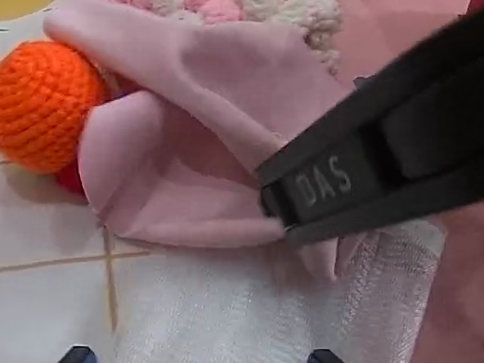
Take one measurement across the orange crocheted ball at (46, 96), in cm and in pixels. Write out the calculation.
Actual size: about 4.1 cm
Endpoints: (24, 168), (63, 42)
Size in the image = sqrt((63 - 24)^2 + (168 - 42)^2) = 132 px
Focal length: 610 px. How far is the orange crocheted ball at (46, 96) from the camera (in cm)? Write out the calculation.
Depth = focal length * actual size / size in the image = 610 * 4.1 / 132 = 18.9 cm
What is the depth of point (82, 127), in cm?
18.1
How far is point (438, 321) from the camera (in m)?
0.181
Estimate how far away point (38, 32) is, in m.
0.263
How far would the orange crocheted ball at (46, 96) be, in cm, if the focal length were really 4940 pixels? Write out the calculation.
Depth = focal length * actual size / size in the image = 4940 * 4.1 / 132 = 153.4 cm
